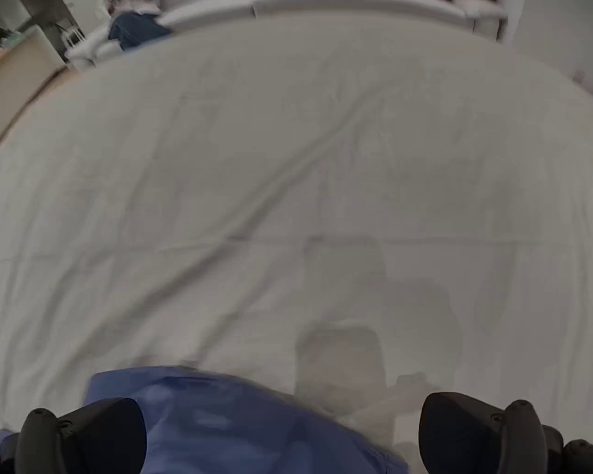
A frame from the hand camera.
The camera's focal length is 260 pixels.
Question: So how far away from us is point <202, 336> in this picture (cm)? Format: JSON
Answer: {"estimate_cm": 15.1}

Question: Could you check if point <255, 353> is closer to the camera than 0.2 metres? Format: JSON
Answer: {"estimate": true}

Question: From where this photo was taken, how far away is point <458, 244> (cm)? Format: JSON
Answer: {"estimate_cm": 16.8}

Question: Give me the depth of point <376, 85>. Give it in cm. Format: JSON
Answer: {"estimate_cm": 26.7}

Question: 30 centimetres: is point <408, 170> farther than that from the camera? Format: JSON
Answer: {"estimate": false}

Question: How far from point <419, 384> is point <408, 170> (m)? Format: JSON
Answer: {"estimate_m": 0.160}

